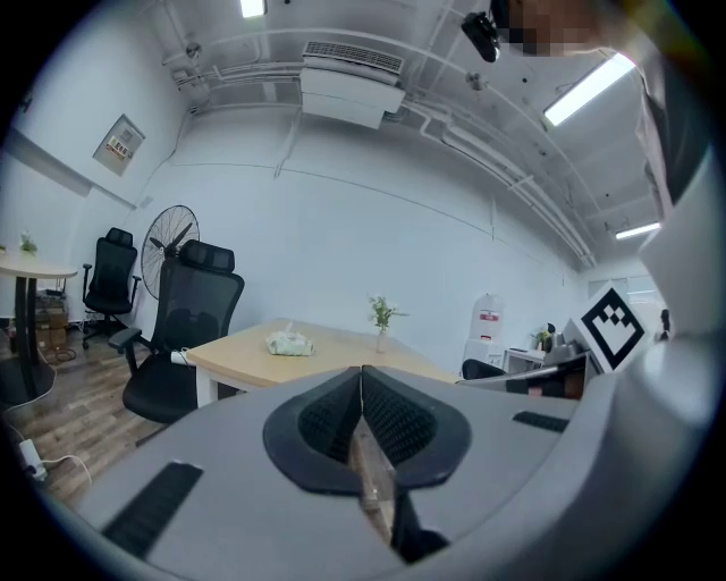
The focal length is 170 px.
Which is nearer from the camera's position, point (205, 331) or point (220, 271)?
point (205, 331)

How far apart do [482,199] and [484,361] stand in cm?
199.8

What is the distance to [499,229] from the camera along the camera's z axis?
186.5 centimetres

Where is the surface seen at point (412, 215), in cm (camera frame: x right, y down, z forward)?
(51.6, -72.2, 160.9)

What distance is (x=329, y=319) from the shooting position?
4.545ft

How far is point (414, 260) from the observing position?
5.157ft

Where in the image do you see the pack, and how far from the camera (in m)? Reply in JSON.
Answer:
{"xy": [288, 342], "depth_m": 0.568}

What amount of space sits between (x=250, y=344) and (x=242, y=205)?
1400mm

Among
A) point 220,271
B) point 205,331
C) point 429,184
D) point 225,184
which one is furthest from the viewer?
point 429,184

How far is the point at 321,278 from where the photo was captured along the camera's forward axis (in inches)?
55.10

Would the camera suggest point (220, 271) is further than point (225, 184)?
No

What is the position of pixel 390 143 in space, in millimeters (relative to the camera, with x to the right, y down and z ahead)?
(351, -1690, 1656)

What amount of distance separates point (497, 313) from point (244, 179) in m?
2.836

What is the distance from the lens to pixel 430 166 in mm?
1729

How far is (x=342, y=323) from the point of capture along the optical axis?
4.602 ft

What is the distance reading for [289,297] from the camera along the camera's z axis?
1.340 metres

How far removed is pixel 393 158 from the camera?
163.9cm

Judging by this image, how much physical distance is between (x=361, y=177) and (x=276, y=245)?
41.54 inches
